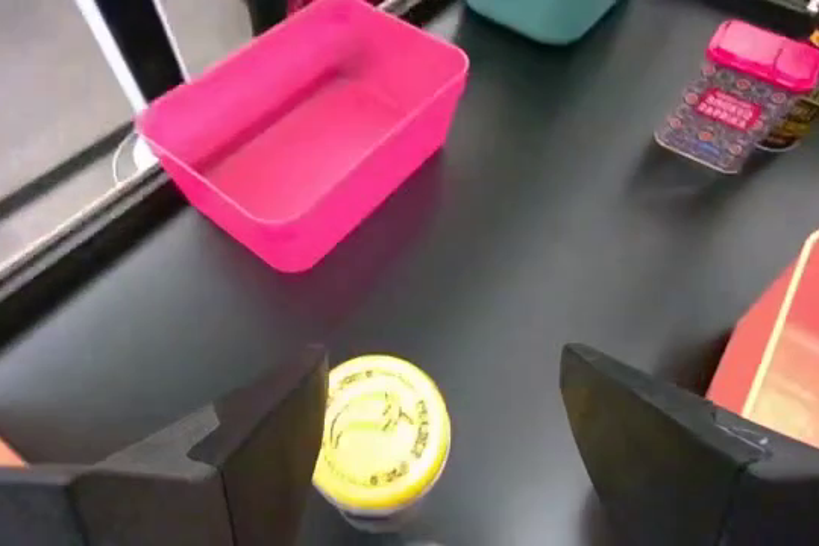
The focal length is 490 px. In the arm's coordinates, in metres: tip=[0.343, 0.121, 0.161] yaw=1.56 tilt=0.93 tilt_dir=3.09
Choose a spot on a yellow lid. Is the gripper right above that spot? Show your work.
Yellow lid: pixel (382, 457)
Spot straight below the gripper: (425, 434)
Gap right in the image ≈ -0.014 m
Gap up in the image ≈ -0.007 m
Image right, in the arm's axes = (cos(yaw), sin(yaw)) = (cos(1.56), sin(1.56)) = (0.011, 1.000)
Image up, in the arm's axes = (-sin(yaw), cos(yaw)) = (-1.000, 0.011)
Move = gap right × image right + gap up × image up = -0.014 × (0.011, 1.000) + (-0.007) × (-1.000, 0.011) = (0.007, -0.014) m
New position = tip + move = (0.343, 0.121) + (0.007, -0.014) = (0.350, 0.107) m
Length of the move = √(0.007² + (-0.014)²) = 0.016 m
Lined up (within 0.02 m)? 0.016 < 0.02, so yes
